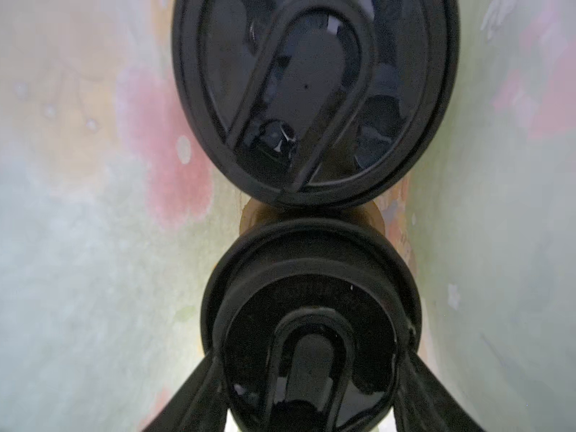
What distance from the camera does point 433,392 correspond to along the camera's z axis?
2.39 inches

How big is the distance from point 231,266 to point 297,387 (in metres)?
0.043

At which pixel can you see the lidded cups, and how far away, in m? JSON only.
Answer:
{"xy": [310, 299], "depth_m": 0.073}

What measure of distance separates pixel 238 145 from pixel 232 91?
0.047 ft

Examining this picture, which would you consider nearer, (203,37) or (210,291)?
(203,37)

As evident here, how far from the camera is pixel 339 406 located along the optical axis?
0.272 feet

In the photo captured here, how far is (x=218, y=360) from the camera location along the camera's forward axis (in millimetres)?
80

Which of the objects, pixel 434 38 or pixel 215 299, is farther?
pixel 215 299

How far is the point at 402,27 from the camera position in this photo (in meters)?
0.057

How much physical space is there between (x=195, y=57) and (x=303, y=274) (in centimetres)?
6.4

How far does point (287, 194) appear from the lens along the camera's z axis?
0.080 meters

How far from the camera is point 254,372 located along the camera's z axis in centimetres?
8.2

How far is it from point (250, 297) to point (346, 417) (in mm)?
54

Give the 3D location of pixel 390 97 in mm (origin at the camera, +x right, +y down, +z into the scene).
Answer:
(28, -30, 64)

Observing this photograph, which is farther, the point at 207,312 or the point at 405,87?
the point at 207,312

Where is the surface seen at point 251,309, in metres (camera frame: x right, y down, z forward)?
(-0.011, 0.027, 0.077)

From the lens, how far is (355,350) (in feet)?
0.251

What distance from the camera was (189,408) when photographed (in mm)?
65
